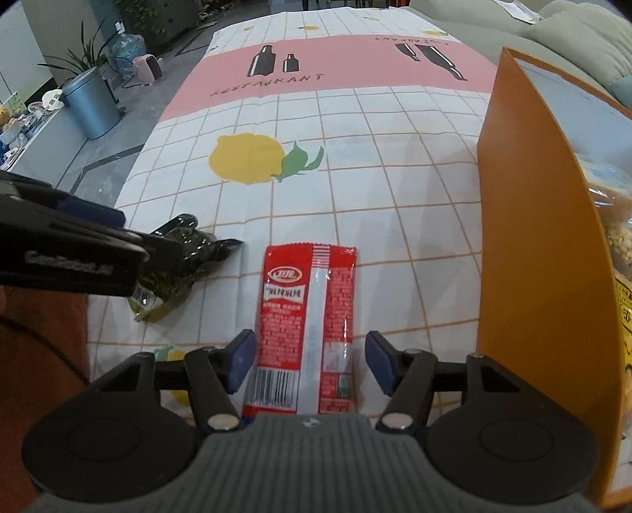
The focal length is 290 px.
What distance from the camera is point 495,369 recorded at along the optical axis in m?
0.073

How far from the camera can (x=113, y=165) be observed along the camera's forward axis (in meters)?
1.004

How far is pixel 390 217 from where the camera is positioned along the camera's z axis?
212mm

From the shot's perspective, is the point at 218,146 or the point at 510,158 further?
the point at 218,146

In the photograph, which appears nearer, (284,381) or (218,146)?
(284,381)

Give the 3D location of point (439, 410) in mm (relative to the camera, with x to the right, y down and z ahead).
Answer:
(65, 75, 130)

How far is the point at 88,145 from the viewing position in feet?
3.890

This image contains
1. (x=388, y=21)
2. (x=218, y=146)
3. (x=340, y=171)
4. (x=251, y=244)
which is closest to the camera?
(x=251, y=244)

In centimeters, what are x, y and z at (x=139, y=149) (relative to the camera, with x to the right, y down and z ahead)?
(-74.4, -49.4, 102.7)

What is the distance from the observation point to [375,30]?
1.609 feet

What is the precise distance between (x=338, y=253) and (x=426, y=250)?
0.062 metres

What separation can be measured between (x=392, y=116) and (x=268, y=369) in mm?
277

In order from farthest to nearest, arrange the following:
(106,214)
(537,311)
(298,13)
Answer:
1. (298,13)
2. (106,214)
3. (537,311)

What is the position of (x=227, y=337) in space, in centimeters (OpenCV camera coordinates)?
(-5.4, 4.5, 17.6)

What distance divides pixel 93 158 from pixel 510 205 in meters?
1.601

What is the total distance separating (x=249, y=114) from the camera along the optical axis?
309 mm

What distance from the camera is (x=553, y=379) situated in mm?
66

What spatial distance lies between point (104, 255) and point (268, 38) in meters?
0.648

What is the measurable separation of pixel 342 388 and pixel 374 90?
1.110ft

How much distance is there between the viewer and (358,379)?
0.156m

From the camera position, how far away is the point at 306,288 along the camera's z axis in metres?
0.181

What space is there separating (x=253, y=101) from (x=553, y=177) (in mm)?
340

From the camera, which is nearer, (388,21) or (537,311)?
(537,311)
